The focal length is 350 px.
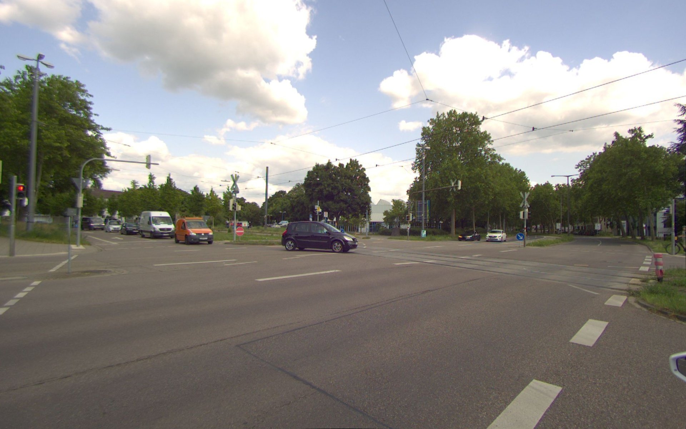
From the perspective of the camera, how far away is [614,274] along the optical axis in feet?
36.3

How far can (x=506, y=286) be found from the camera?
8.12m

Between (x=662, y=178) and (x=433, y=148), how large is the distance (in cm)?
2657

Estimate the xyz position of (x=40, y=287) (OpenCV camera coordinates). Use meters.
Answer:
(-6.23, 1.37, 7.18)

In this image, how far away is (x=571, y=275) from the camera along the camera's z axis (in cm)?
1034

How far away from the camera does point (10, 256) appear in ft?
44.5

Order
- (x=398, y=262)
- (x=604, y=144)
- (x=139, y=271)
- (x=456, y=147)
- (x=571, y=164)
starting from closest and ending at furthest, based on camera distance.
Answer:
1. (x=139, y=271)
2. (x=398, y=262)
3. (x=604, y=144)
4. (x=456, y=147)
5. (x=571, y=164)

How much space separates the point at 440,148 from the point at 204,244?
3869cm

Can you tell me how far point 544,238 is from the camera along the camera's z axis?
33.6 metres

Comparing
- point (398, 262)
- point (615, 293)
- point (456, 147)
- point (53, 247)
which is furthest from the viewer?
point (456, 147)

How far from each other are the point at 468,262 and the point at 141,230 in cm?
3298

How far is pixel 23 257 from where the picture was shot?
13261 millimetres

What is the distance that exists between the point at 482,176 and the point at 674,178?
23.7 m

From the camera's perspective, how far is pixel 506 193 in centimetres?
7102

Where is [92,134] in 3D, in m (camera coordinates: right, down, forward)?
(-21.35, -6.71, 29.65)

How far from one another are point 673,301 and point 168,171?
44670 millimetres

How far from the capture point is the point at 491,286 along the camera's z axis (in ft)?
26.5

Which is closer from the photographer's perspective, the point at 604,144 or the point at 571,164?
the point at 604,144

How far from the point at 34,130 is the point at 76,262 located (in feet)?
76.9

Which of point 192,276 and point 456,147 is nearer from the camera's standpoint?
point 192,276

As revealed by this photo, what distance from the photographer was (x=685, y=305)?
5676 mm

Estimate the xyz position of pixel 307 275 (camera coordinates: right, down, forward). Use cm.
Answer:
(-102, 151, 956)

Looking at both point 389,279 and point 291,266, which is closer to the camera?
point 389,279
